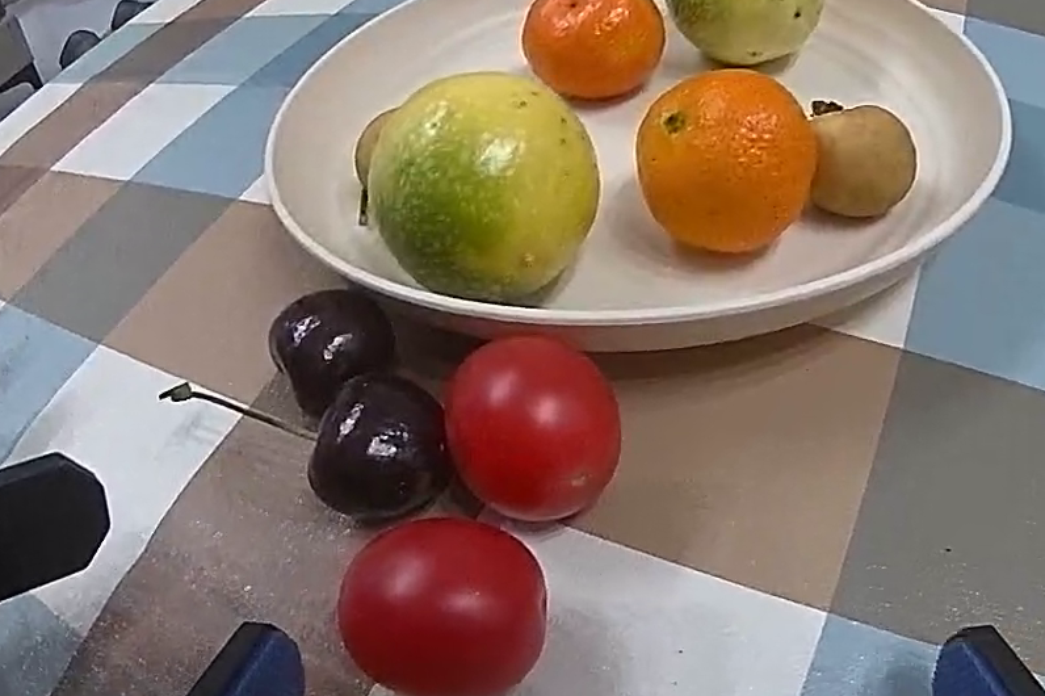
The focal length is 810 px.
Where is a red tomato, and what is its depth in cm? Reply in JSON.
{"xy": [531, 411], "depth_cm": 13.1}
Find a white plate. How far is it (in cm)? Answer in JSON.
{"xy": [429, 32], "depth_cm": 24.8}
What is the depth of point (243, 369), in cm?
18.2
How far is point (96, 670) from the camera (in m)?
0.134
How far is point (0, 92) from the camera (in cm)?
132.4
